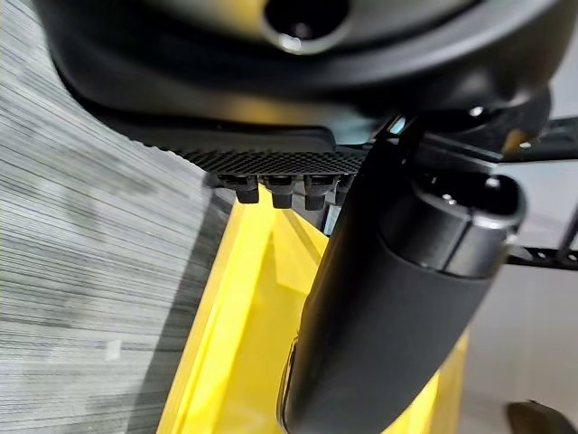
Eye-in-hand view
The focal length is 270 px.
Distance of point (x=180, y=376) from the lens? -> About 51.6 cm.
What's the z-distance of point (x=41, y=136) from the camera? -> About 45.5 cm.
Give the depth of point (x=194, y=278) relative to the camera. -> About 70.3 cm.
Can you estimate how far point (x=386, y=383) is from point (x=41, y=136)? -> About 63.1 cm.
